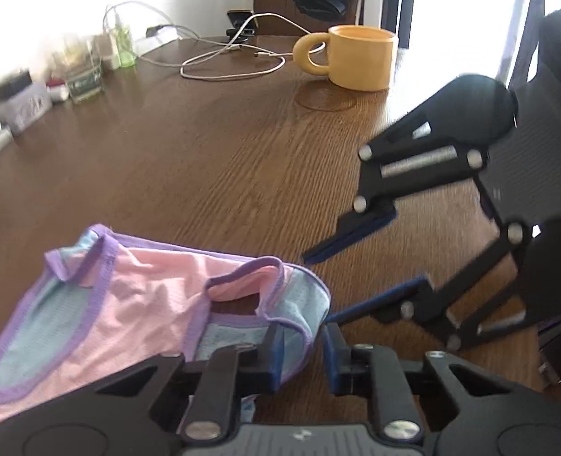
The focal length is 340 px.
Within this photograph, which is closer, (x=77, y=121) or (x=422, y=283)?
(x=422, y=283)

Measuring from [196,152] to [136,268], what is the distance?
154mm

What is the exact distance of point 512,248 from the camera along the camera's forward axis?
0.12 meters

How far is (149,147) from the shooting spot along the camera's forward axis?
34.3 cm

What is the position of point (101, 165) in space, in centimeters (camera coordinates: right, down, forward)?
(-19.6, -7.1, 33.0)

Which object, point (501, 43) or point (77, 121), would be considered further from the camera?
point (501, 43)

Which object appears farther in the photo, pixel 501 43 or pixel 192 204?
pixel 501 43

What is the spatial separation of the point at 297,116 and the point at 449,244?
224 millimetres

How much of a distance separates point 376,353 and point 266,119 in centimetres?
31.9

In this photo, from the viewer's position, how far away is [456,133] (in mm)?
141

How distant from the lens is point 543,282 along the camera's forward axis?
111 millimetres

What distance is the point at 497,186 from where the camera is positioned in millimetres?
129

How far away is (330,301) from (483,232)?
14.5 centimetres

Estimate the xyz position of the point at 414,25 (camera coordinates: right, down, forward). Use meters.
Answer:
(0.565, -0.906, 1.205)

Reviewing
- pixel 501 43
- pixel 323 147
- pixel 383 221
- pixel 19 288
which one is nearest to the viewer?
pixel 383 221

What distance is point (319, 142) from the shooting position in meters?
0.33

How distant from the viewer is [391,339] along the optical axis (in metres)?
0.18

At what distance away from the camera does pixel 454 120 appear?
14.2 centimetres

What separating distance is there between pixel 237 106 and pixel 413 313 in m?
0.34

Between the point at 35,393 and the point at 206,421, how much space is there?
0.18 m

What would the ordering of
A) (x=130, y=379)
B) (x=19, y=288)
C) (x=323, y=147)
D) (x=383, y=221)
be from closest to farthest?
(x=130, y=379)
(x=383, y=221)
(x=19, y=288)
(x=323, y=147)

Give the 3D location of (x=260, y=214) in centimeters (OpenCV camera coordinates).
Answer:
(-1.5, -1.0, 25.8)

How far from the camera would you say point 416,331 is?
0.596 ft
